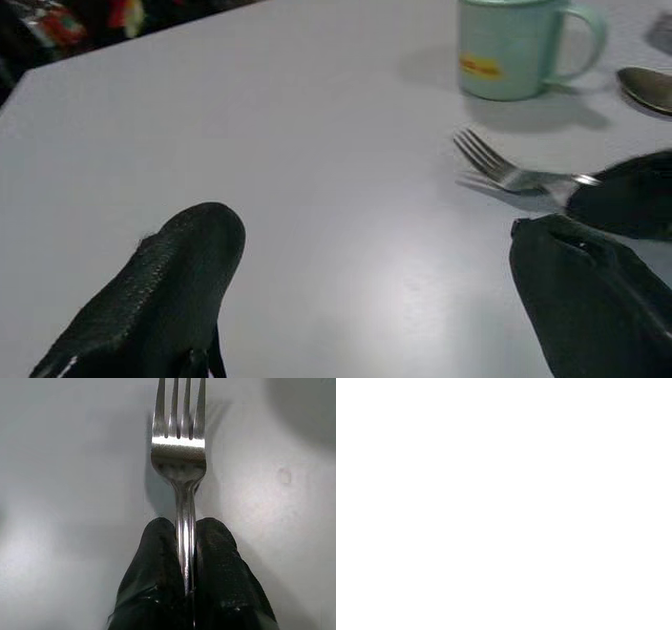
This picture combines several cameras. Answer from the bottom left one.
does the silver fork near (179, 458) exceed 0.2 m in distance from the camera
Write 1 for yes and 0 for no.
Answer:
0
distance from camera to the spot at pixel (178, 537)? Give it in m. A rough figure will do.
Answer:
0.09 m
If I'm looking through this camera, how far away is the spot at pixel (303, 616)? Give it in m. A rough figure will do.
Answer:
0.09 m
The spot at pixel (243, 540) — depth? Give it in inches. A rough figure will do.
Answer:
4 in
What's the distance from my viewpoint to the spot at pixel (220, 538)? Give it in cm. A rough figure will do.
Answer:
8 cm
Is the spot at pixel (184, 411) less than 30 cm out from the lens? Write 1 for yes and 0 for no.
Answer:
1
